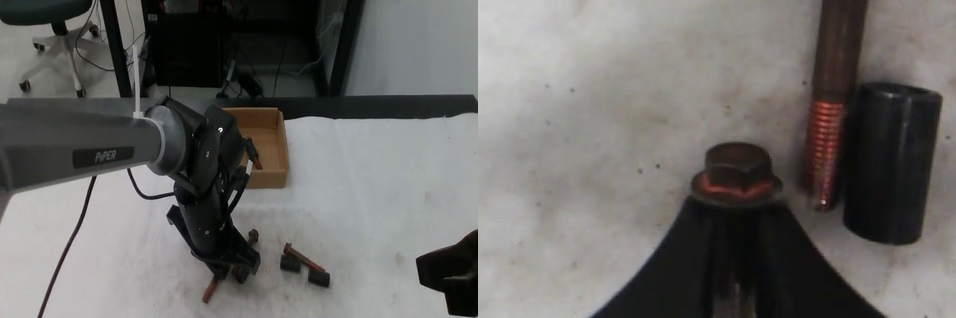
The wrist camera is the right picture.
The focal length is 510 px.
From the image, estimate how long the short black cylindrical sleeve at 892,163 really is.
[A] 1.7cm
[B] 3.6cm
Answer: B
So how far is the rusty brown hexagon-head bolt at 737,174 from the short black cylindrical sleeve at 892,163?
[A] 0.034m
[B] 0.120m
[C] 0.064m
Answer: A
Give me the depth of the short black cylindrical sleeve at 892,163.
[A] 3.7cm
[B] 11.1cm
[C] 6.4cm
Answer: B
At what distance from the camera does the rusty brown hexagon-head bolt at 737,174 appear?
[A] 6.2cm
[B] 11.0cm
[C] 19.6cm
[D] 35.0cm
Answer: B
